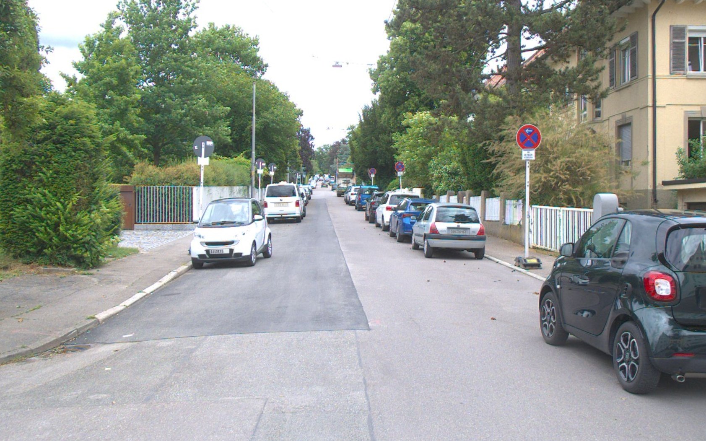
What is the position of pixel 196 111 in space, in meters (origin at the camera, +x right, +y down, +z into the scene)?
(-9.31, -6.22, 40.37)

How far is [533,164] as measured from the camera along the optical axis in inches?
857

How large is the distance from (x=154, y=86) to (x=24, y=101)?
1379 inches

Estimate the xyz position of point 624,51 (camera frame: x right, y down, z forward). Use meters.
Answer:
(10.04, -5.94, 24.74)

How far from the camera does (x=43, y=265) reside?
13846 millimetres

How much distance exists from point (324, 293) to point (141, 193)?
1851cm

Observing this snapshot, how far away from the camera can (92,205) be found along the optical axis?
14666mm

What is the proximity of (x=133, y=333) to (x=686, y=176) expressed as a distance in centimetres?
2102

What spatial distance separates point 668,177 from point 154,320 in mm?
22053

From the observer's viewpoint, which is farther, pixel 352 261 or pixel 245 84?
pixel 245 84

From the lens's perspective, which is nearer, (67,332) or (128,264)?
(67,332)

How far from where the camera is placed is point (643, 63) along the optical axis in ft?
85.4

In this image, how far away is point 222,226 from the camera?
52.4 feet

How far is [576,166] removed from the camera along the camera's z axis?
21.2 metres

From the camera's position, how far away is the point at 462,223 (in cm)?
1776

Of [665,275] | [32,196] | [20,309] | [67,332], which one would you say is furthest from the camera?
[32,196]

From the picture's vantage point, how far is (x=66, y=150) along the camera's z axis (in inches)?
561

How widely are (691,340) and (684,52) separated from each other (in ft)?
76.2

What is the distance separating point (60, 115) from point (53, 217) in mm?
2023

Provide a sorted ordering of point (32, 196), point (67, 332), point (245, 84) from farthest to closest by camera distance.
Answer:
point (245, 84), point (32, 196), point (67, 332)

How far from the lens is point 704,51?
84.2ft

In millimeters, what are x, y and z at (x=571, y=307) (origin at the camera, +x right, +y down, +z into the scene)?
(2364, 892, 7318)

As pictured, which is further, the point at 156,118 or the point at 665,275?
the point at 156,118
